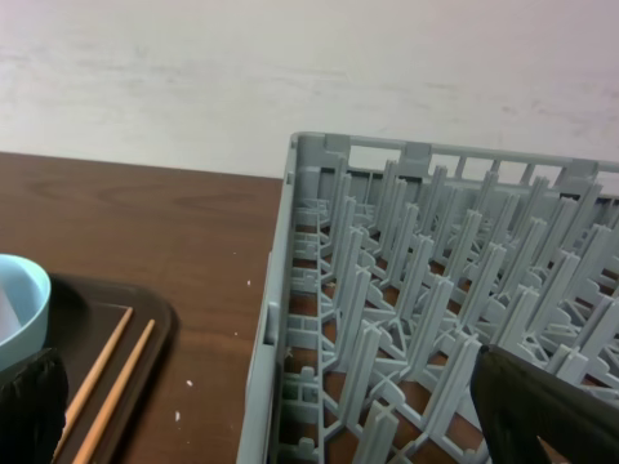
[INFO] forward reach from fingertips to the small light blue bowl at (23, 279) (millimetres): 194
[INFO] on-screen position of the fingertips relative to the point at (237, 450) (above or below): above
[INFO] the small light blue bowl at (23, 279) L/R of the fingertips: left
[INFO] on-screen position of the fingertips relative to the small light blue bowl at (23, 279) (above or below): below
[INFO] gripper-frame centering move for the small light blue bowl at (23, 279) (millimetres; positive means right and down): (-176, 91)
